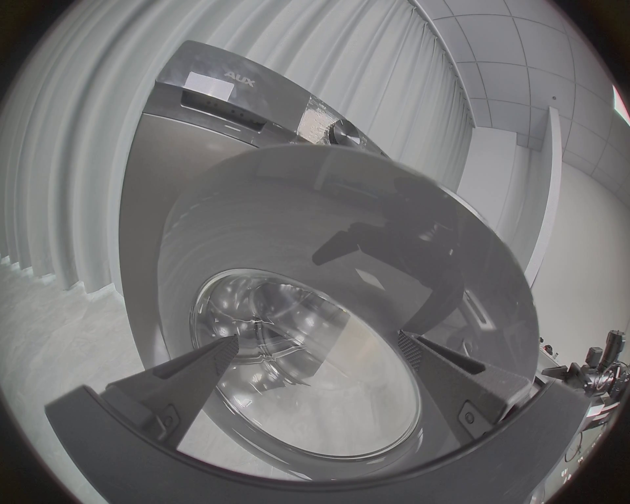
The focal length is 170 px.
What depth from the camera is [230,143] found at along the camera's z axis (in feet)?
0.622

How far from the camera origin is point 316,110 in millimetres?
222

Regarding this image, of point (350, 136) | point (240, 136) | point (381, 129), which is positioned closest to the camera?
point (240, 136)

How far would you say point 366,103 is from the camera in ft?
2.501

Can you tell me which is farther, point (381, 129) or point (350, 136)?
point (381, 129)

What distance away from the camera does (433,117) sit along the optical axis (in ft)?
3.633

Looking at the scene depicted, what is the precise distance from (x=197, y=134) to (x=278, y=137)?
11.1cm

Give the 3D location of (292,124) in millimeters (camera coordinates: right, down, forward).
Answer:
(-31, -183, 209)

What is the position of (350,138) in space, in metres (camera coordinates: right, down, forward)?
(0.062, -0.194, 0.256)

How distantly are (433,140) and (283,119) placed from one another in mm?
1775

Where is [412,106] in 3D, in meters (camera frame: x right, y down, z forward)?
(0.750, -1.109, 0.933)

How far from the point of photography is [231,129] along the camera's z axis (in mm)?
181

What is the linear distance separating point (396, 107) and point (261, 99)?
122.4 cm

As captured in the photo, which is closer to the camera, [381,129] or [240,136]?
[240,136]

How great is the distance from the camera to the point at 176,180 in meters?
0.177

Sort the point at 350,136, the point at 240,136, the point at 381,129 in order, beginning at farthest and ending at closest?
the point at 381,129 → the point at 350,136 → the point at 240,136

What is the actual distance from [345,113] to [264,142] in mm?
814

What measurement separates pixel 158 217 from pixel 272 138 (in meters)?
0.195

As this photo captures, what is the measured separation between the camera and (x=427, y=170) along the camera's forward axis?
133.2 centimetres

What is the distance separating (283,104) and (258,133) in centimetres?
5.7

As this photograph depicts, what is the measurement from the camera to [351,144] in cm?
26.0

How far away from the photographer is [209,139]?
0.572 ft
